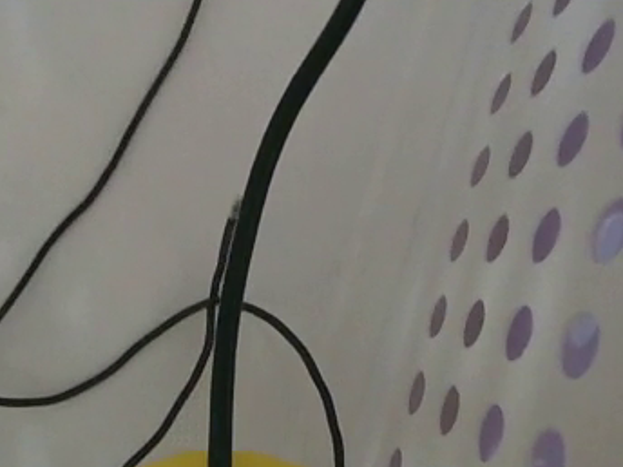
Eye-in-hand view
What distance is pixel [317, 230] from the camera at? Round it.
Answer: 0.15m
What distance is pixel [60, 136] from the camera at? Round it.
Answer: 0.15m
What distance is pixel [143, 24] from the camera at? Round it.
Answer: 0.15m
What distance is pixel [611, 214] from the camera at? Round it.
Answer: 0.10m
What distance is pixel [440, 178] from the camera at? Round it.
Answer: 0.16m
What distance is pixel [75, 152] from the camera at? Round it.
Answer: 0.15m
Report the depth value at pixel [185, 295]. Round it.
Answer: 0.15m
